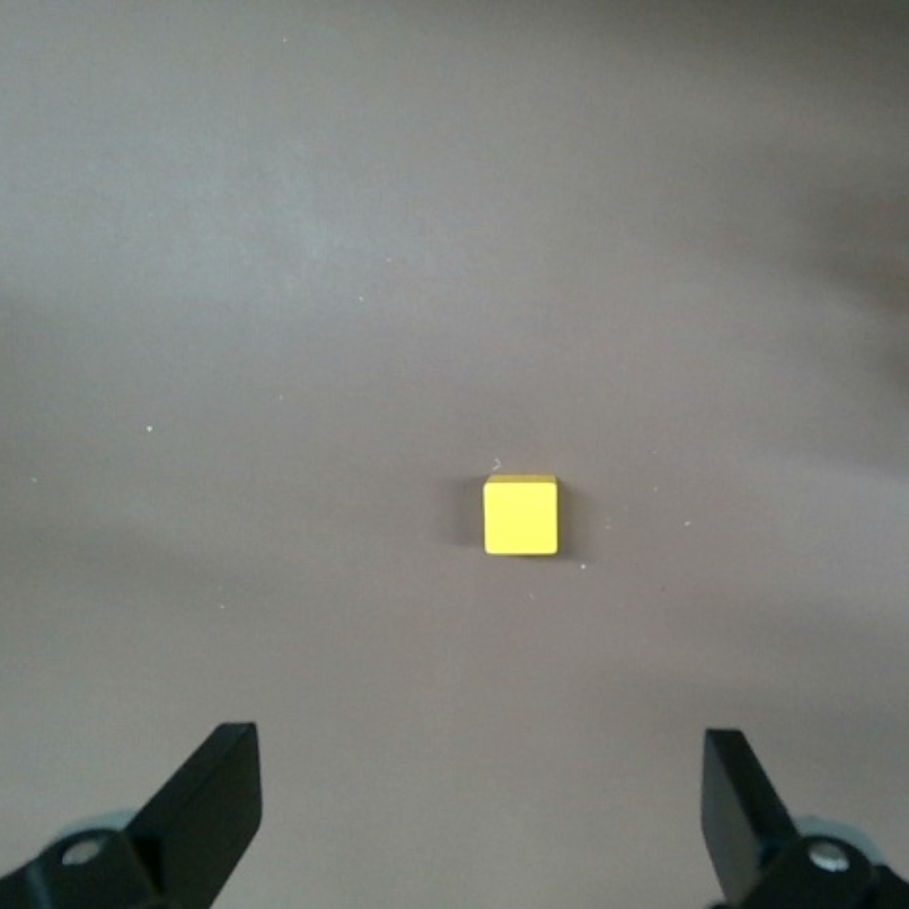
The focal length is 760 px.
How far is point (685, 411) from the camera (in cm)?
55.3
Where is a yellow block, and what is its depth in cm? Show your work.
Location: (519, 517)
Opposite edges: (481, 515), (562, 515)
Size in pixels = 562 - 481 = 81 px
Actual size ≈ 5.4 cm
Depth = focal length · actual size / size in pixels = 760 · 5.4 / 81 = 50.7 cm
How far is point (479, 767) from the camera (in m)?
0.590
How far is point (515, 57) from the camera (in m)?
0.530
